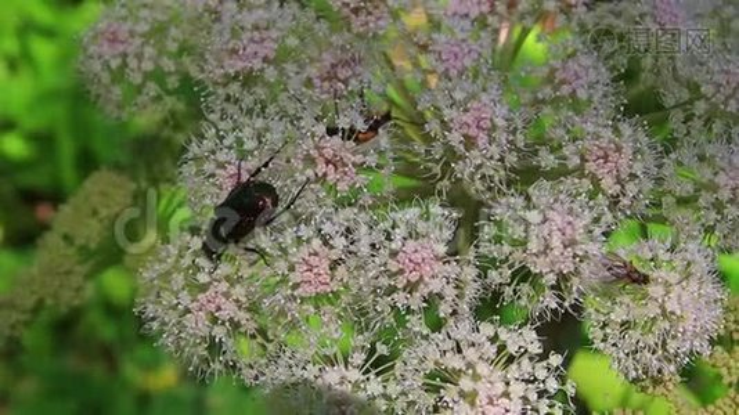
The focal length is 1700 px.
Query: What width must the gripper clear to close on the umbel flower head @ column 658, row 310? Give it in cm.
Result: 3cm
